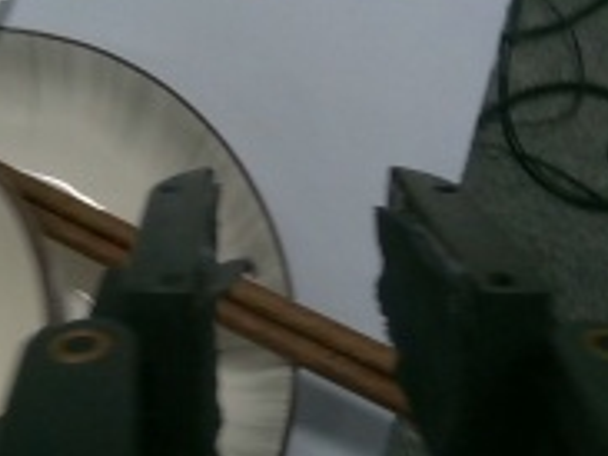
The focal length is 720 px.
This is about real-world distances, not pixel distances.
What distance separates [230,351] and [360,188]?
6.8 centimetres

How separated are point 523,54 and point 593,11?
12.9cm

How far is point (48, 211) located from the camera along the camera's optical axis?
0.178m

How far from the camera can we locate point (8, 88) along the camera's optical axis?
0.211 metres

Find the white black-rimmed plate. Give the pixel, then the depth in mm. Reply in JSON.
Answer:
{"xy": [127, 121], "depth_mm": 209}

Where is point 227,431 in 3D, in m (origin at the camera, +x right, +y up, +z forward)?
(-0.020, -0.052, 0.190)

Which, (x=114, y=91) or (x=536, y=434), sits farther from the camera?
(x=114, y=91)

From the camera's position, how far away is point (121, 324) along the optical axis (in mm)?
73

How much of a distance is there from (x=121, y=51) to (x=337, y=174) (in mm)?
84

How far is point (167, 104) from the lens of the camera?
20.4 cm

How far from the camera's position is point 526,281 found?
76mm

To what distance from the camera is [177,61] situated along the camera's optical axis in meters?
0.239

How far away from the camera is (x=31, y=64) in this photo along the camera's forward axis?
20.9 cm

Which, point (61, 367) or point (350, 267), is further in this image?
point (350, 267)

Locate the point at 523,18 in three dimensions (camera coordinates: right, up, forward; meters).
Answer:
(0.304, 0.293, 1.022)

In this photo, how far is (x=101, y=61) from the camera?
0.206 m

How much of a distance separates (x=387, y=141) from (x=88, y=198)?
0.096 meters

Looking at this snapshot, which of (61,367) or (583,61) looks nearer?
(61,367)
